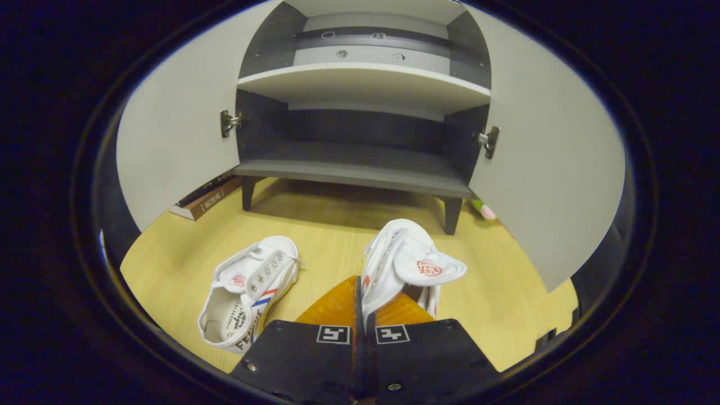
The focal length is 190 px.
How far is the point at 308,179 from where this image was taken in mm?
276

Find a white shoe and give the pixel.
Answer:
(413, 261)

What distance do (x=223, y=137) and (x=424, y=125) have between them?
0.503 metres

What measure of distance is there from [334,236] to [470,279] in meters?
0.257

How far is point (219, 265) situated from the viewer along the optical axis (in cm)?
13.4

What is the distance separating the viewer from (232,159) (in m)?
0.268

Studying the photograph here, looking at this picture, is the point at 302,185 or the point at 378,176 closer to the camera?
the point at 378,176

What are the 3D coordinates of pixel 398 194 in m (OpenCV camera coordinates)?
(0.100, -0.037, 0.479)

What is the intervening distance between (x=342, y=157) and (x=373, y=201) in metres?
0.146

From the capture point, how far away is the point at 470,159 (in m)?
0.286

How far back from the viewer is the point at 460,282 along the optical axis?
0.237 m

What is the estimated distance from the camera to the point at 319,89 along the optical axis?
12.12 inches

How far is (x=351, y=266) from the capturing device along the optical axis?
10.40 inches

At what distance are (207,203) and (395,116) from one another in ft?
1.883

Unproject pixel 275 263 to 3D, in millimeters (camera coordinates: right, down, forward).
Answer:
(-103, 77, 189)

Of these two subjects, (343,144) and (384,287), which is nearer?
(384,287)

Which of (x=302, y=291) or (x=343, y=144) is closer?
(x=302, y=291)

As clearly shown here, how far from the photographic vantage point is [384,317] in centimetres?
8.5

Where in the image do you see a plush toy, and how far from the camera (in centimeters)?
[484,211], 35.7 centimeters
